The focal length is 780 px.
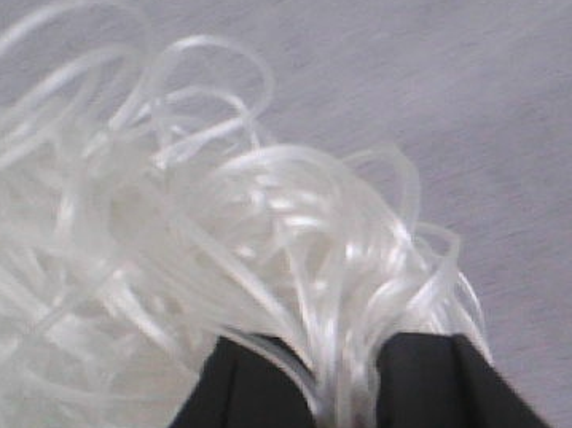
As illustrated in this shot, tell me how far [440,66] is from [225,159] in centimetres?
44.3

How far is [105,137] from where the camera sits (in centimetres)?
15.8

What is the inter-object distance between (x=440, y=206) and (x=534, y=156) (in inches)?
5.21

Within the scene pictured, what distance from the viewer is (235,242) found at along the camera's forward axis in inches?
5.78

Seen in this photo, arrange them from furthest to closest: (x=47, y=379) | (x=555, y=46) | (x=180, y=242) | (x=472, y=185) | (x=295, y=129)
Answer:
(x=555, y=46), (x=472, y=185), (x=295, y=129), (x=47, y=379), (x=180, y=242)

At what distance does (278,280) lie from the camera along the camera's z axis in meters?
0.14

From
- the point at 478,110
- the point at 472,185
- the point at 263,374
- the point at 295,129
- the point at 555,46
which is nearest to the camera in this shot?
the point at 263,374

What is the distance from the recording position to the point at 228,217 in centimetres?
14.8

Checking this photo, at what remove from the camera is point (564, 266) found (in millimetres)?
565

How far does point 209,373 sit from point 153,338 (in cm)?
4.0

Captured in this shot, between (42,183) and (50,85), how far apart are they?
23.4 centimetres

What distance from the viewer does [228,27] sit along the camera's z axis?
0.47m

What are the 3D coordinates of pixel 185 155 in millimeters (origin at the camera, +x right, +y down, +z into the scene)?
(-20, -12, 158)

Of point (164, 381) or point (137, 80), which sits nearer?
point (164, 381)

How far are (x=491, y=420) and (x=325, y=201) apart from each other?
7.5cm

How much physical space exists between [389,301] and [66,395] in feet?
0.22

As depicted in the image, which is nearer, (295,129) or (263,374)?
(263,374)

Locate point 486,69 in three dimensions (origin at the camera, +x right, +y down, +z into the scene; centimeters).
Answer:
(15.9, -11.5, 60.8)

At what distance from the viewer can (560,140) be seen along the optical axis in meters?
0.63

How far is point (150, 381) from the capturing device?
0.492 ft

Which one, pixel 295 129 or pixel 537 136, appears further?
pixel 537 136

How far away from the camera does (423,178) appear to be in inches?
20.23

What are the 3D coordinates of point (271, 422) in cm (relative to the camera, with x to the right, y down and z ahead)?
(-0.2, 2.5, 9.4)
